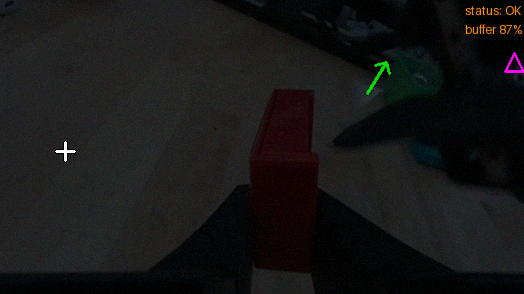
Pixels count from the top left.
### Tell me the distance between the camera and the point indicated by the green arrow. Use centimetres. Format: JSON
{"value_cm": 57.1}

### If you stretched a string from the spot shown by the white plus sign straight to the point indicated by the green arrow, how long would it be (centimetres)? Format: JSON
{"value_cm": 50.7}

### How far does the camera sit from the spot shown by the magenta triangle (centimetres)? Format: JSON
{"value_cm": 15.1}

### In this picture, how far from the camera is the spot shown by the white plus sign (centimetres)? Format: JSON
{"value_cm": 20.6}

